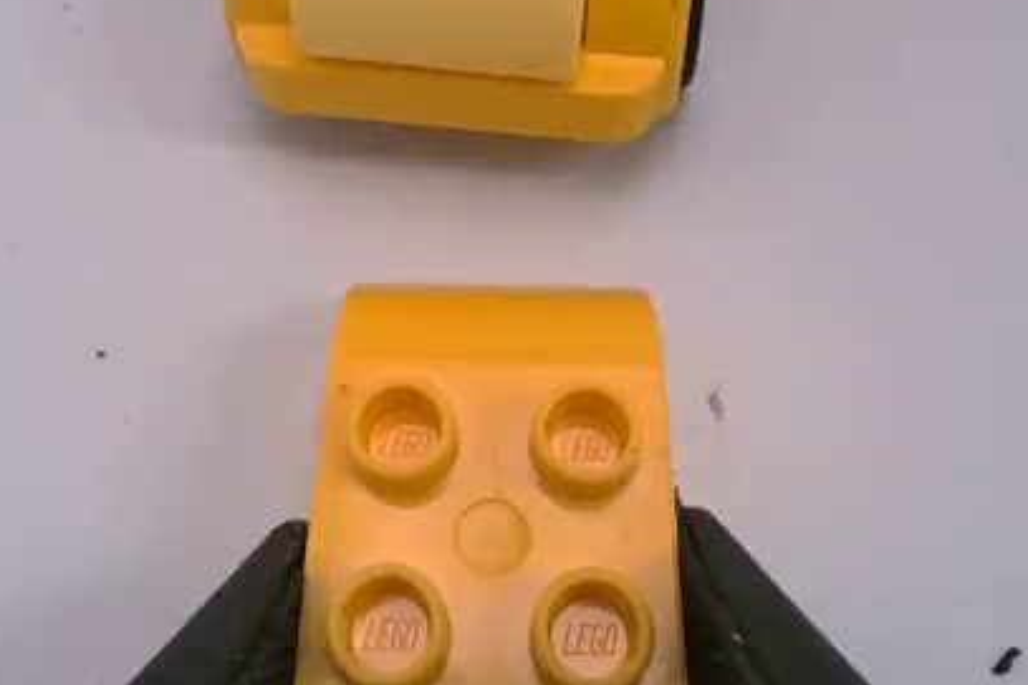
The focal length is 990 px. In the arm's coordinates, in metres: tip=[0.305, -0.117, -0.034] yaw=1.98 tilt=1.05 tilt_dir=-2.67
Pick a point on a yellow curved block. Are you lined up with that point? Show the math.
Yellow curved block: at (493, 658)
Spot straight below the gripper: (493, 570)
Error right in the image ~ 0.000 m
Error up in the image ~ -0.009 m
Image right, in the arm's axes = (cos(yaw), sin(yaw)) = (cos(1.98), sin(1.98)) = (-0.398, 0.917)
Image up, in the arm's axes = (-sin(yaw), cos(yaw)) = (-0.917, -0.398)
Move = error right * image right + error up * image up = 0.000 * (-0.398, 0.917) + (-0.009) * (-0.917, -0.398) = (0.008, 0.004) m
Target = tip + move = (0.305, -0.117) + (0.008, 0.004) = (0.313, -0.113) m
Length of the move = sqrt(0.008**2 + 0.004**2) = 0.009 m
Lined up (within 0.02 m)? 0.009 < 0.02, so yes
